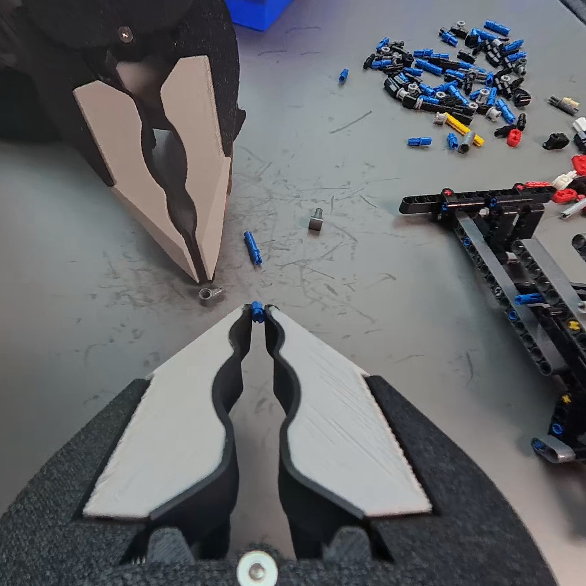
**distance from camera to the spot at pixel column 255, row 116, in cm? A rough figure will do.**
30 centimetres

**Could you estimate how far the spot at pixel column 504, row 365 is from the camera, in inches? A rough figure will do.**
8 inches

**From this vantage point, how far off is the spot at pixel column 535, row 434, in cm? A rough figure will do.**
18 centimetres

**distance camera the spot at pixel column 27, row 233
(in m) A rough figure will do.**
0.21 metres

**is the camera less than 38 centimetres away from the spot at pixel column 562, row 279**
yep

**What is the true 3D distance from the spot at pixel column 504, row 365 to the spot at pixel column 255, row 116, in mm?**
246 millimetres

